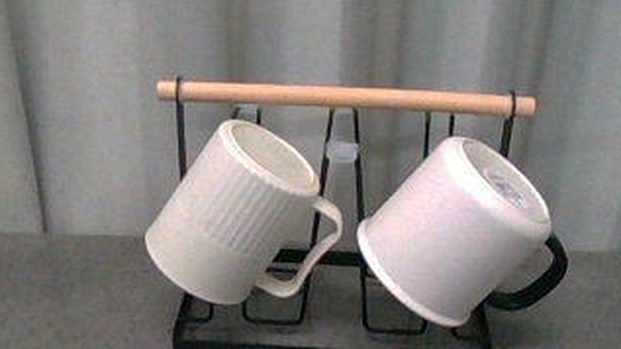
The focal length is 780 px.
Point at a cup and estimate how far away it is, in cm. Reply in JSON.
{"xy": [247, 195], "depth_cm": 47.3}
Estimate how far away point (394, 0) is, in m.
0.623
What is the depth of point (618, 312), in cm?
60.6
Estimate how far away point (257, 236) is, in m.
0.488
